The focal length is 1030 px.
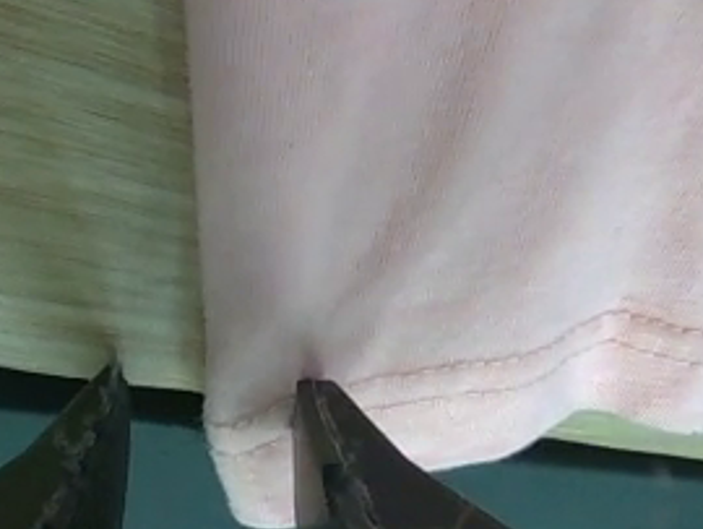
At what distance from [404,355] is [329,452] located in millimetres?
39

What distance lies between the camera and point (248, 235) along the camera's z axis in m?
0.125

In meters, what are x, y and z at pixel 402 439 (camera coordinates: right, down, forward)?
(0.008, 0.027, 0.160)

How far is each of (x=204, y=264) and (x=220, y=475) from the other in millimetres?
43

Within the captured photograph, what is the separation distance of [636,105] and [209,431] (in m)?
0.075

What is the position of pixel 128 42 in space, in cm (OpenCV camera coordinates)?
(-2.3, -2.3, 10.5)

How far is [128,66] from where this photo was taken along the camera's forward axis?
0.107m

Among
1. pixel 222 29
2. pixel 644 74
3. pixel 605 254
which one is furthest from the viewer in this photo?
pixel 605 254

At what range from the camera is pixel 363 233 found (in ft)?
0.429

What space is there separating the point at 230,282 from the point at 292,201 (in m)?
0.015

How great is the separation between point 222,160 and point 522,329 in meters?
0.060

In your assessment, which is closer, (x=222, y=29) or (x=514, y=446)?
(x=222, y=29)

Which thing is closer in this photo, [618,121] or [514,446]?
[618,121]

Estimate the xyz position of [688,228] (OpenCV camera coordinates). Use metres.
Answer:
(0.048, -0.005, 0.154)

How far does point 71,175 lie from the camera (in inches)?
4.50

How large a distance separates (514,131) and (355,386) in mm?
45

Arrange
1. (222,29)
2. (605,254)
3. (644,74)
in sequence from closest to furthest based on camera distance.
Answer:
(222,29) < (644,74) < (605,254)

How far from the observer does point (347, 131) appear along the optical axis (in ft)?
0.388

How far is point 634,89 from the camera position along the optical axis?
0.133 meters

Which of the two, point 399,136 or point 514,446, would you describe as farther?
point 514,446

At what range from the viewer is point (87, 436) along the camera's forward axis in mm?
118

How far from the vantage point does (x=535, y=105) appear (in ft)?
0.417

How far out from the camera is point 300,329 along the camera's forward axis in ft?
0.454
